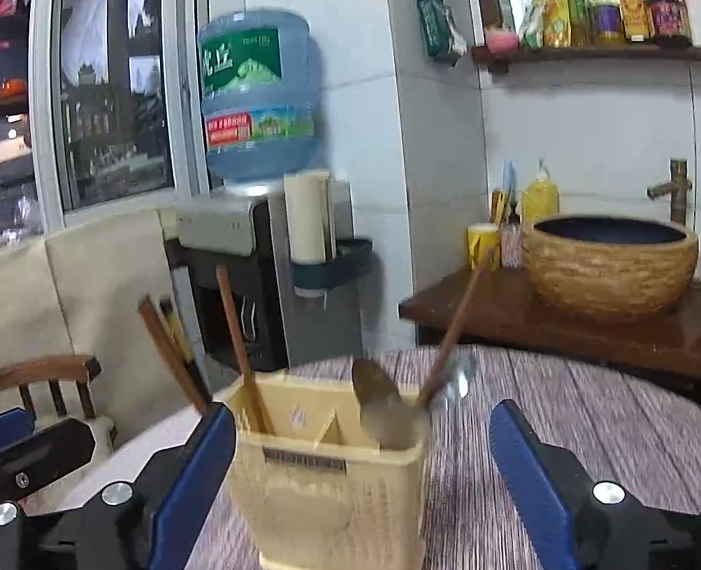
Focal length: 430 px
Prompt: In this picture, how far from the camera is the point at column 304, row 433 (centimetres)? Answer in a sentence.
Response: In this image, the depth of the point at column 304, row 433 is roughly 30.7cm.

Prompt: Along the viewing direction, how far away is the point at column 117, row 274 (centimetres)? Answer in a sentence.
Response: From where the picture was taken, the point at column 117, row 274 is about 90.4cm away.

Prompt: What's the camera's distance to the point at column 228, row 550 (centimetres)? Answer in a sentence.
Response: The point at column 228, row 550 has a depth from the camera of 31.4cm.

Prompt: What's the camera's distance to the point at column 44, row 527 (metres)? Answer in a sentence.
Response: In camera coordinates, the point at column 44, row 527 has a depth of 0.066m.

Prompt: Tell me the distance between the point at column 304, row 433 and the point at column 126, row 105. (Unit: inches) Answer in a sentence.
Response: The point at column 304, row 433 and the point at column 126, row 105 are 39.8in apart.

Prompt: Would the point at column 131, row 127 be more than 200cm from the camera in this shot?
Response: No.

